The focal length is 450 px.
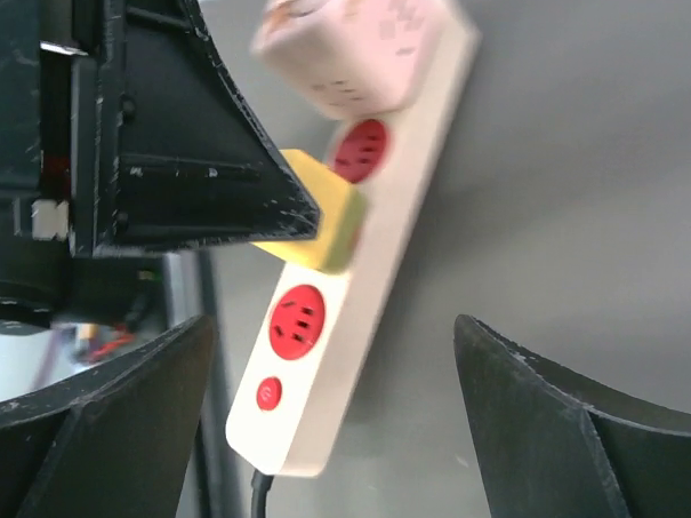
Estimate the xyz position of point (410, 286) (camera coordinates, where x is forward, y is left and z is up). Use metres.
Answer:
(0.246, -0.036, -0.015)

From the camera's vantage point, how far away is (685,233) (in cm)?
18.6

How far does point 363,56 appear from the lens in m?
0.19

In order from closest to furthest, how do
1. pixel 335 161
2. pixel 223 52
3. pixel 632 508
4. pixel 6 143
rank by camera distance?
pixel 632 508
pixel 6 143
pixel 335 161
pixel 223 52

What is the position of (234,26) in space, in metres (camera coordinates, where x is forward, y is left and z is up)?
(0.378, 0.094, 0.197)

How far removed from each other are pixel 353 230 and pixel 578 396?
4.94 inches

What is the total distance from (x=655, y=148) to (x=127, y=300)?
0.33 meters

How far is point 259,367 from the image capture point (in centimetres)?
21.5

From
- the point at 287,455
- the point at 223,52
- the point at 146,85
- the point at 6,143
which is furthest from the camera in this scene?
the point at 223,52

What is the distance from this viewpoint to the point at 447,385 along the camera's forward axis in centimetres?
22.5

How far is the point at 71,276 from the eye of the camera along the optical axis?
288mm

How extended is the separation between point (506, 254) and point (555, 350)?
5.1 cm

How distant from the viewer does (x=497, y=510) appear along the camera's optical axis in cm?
10.8

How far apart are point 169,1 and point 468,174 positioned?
16.9 cm

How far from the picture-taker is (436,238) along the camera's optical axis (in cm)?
24.4

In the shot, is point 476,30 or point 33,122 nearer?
point 33,122

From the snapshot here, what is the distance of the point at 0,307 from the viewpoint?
253 millimetres

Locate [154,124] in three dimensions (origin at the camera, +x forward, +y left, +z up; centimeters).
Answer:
(12.6, 5.4, 3.8)

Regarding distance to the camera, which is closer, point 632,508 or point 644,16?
point 632,508

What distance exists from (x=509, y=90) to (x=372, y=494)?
226mm

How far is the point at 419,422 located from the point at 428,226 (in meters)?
0.10

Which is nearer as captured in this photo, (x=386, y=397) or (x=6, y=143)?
(x=6, y=143)

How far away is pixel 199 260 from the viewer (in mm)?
342
